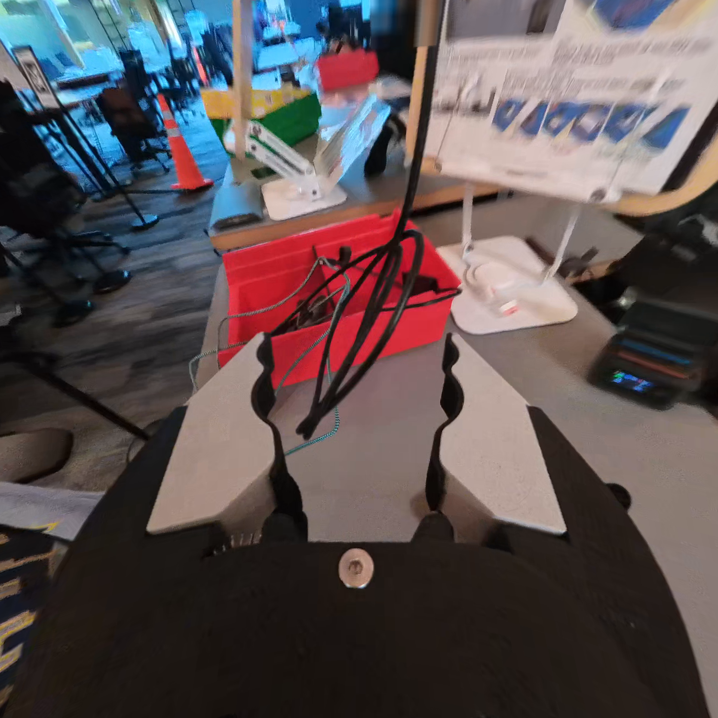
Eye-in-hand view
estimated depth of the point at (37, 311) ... 2014 millimetres
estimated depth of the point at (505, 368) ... 381 millimetres
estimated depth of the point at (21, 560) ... 228 millimetres
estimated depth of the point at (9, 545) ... 230 millimetres
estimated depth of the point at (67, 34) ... 4373 millimetres
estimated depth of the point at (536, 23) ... 294 millimetres
